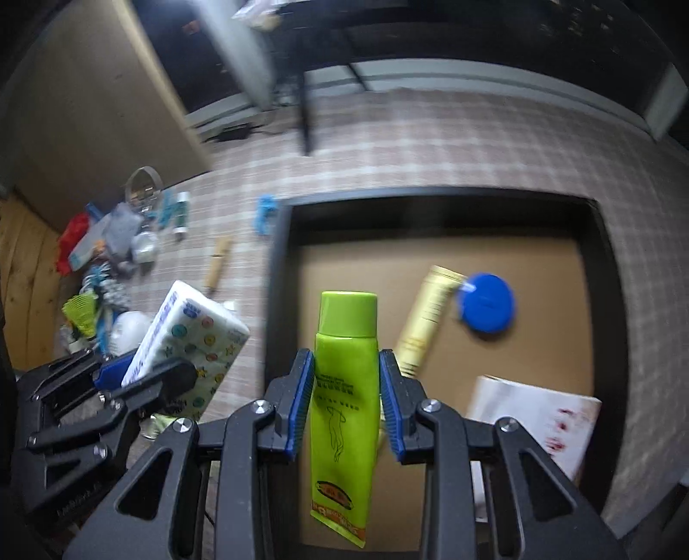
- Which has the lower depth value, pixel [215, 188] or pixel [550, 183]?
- Pixel [550, 183].
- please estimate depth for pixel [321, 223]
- ~26.0 cm.
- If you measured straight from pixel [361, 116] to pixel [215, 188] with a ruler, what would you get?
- ~23.3 cm.
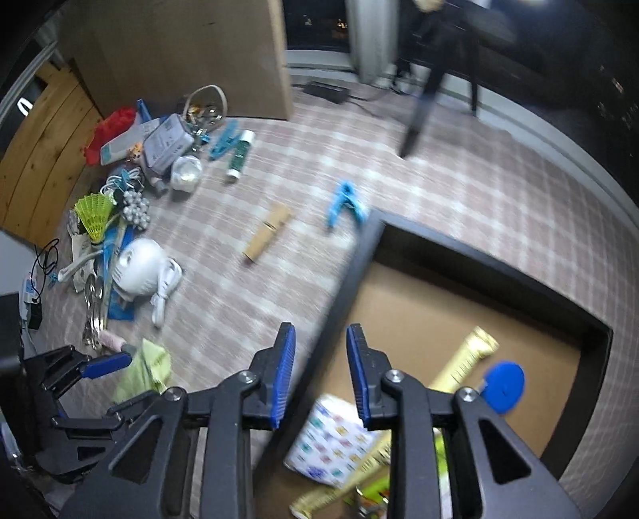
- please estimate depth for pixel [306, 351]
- ~22.1 cm.
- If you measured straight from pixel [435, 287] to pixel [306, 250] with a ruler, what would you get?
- ~13.1 cm.
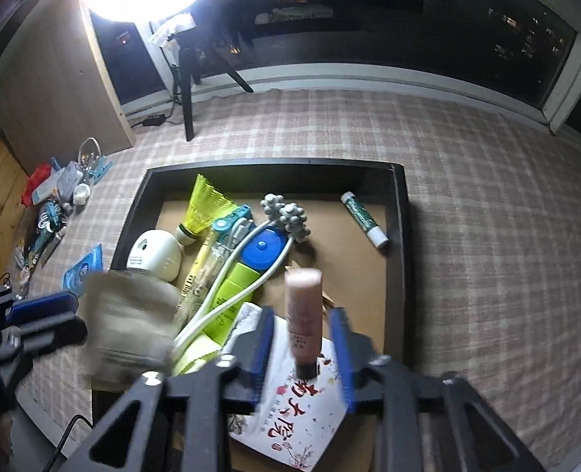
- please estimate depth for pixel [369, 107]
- ~40.4 cm.
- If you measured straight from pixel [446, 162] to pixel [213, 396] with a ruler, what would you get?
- ~41.9 cm.
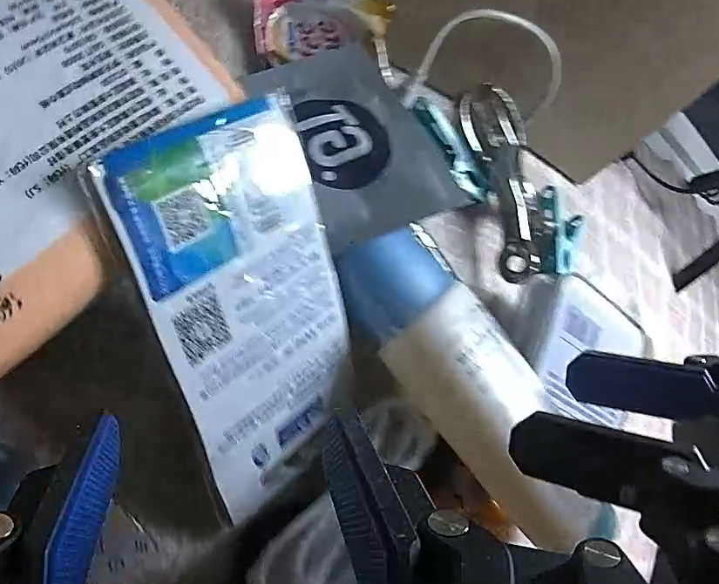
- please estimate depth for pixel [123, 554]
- ~13.4 cm.
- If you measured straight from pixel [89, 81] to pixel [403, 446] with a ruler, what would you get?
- ~13.9 cm.
